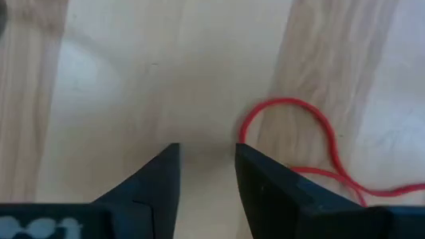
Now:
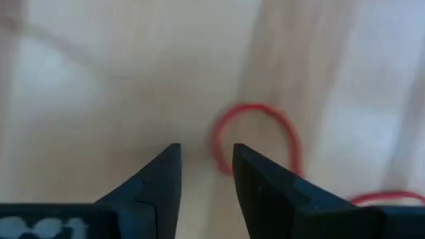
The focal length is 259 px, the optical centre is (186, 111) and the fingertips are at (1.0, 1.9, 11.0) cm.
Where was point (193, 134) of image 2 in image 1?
[219, 129]
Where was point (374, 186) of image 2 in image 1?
[423, 177]
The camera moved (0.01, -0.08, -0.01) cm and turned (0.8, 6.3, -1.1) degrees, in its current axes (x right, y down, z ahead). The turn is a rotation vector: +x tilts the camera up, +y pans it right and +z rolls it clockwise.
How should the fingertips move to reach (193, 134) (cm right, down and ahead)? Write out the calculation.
In image 1: (219, 129)
Lens distortion: small
Corrected for the turn = (219, 129) rotated by (-0.8, -6.3, 1.1) degrees = (190, 133)
Disparity in x = 190 - 193 = -3 px, too small to triangulate
Depth ≈ 11.0 cm
Right of the camera = (x - centre x) · depth / focal length = (193 - 186) · 11.0 / 259 = 0.3 cm
Down from the camera = (y - centre y) · depth / focal length = (134 - 111) · 11.0 / 259 = 1.0 cm
Offset = (right, down, depth) - fingertips = (0.3, 1.0, 11.0) - (1.0, 1.9, 11.0) = (-0.7, -0.9, 0.0) cm
Between the fingers? yes
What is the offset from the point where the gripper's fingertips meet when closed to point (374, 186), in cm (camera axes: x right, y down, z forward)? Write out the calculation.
In image 1: (423, 177)
Lens distortion: small
Corrected for the turn = (423, 177) rotated by (-0.8, -6.3, 1.1) degrees = (375, 179)
Disparity in y = 179 - 186 = -7 px, too small to triangulate
Depth ≈ 13.3 cm
Right of the camera ≈ 9.8 cm
Down from the camera ≈ 3.9 cm
Offset = (right, down, depth) - fingertips = (9.8, 3.9, 13.3) - (1.0, 1.9, 11.0) = (8.8, 2.0, 2.3) cm
Between the fingers? no
